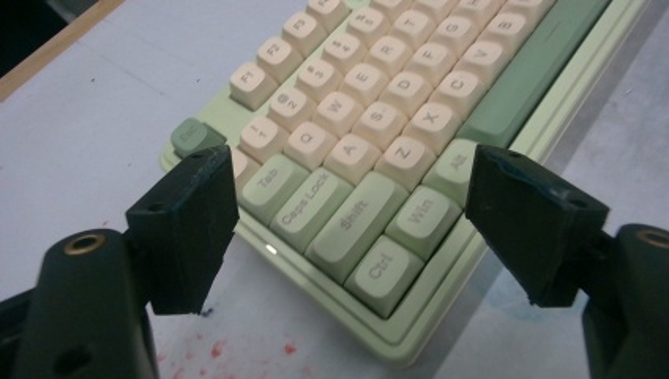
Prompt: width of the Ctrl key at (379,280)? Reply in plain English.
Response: The Ctrl key at (379,280) is approximately 1.7 centimetres in width.

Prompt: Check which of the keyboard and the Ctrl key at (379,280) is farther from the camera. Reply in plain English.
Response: Of the two, the keyboard and the Ctrl key at (379,280), the farther is the keyboard.

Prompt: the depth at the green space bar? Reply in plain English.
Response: The distance from the camera to the green space bar is 12.5 centimetres.

